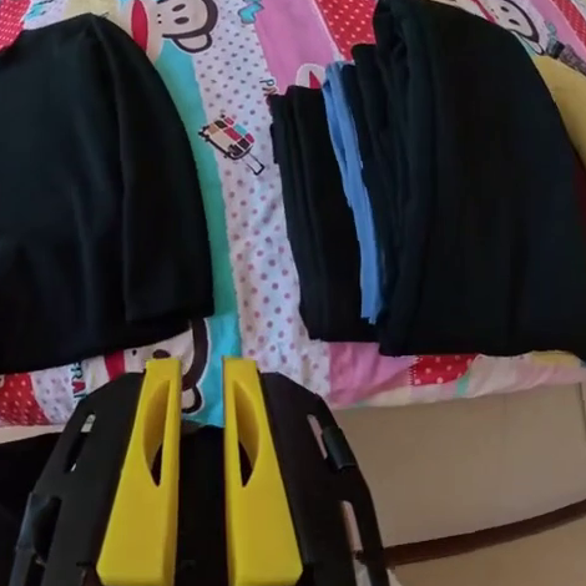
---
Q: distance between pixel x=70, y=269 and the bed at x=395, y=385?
Roughly 43 cm.
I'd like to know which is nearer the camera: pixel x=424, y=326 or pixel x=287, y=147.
The nearer one is pixel x=424, y=326.
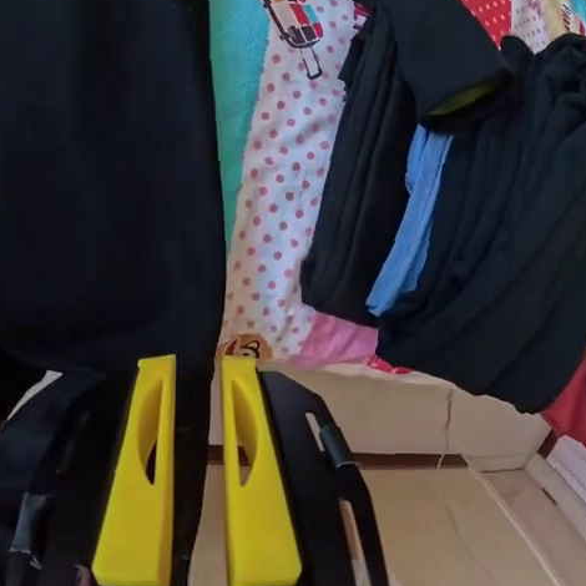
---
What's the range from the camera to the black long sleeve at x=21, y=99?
I'd say 21 cm.
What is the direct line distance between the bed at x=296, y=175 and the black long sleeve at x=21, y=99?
Estimated: 24 cm.
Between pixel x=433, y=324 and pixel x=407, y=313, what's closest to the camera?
Looks like pixel x=433, y=324.
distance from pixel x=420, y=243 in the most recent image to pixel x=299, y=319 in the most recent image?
About 14 cm apart.
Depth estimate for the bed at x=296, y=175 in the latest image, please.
It's 32 cm away.
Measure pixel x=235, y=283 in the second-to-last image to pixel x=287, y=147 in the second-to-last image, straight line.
16 cm
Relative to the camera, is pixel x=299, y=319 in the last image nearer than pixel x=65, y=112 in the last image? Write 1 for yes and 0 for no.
0
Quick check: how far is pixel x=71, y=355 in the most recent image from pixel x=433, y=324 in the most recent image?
I get 33 cm.
